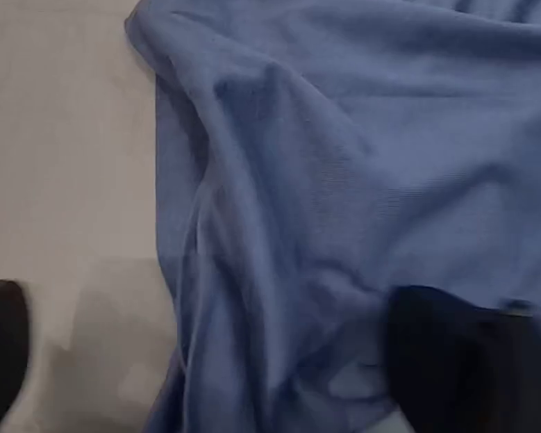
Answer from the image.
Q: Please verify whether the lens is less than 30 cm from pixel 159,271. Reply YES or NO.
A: YES
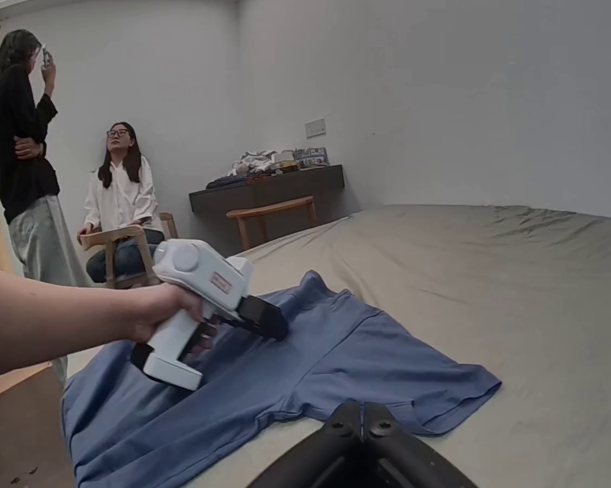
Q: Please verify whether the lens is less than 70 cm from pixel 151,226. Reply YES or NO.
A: NO
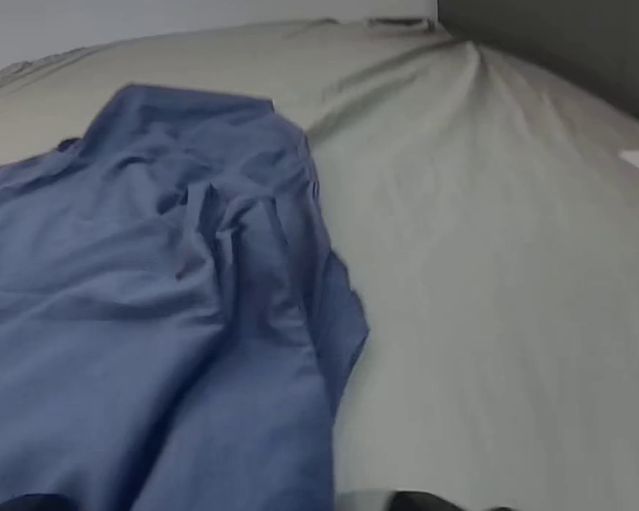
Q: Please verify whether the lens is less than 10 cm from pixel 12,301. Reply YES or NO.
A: NO
